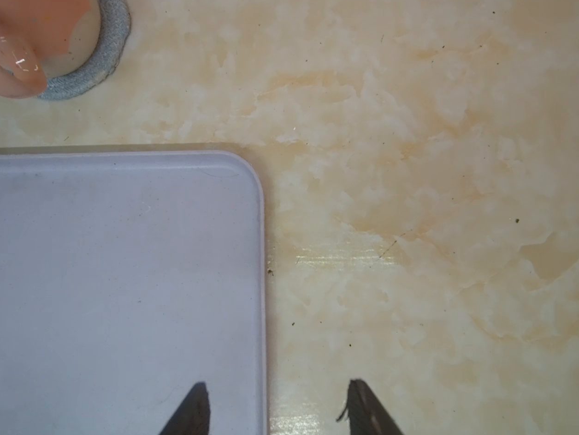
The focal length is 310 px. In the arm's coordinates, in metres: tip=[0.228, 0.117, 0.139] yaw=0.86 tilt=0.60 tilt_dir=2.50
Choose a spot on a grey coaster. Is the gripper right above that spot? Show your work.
Grey coaster: pixel (109, 44)
Where the gripper would land: (282, 323)
Gap right in the picture: about -0.135 m
Gap up in the picture: about 0.198 m
Picture right, in the arm's axes = (cos(yaw), sin(yaw)) = (cos(0.86), sin(0.86)) = (0.652, 0.758)
Picture up, in the arm's axes = (-sin(yaw), cos(yaw)) = (-0.758, 0.652)
Move = gap right * picture right + gap up * picture up = -0.135 * (0.652, 0.758) + 0.198 * (-0.758, 0.652) = (-0.238, 0.027) m
New position = tip + move = (0.228, 0.117) + (-0.238, 0.027) = (-0.010, 0.144) m
Distance to move = sqrt((-0.238)^2 + 0.027^2) = 0.240 m
Lined up (within 0.02 m)? 0.240 >= 0.02, so no
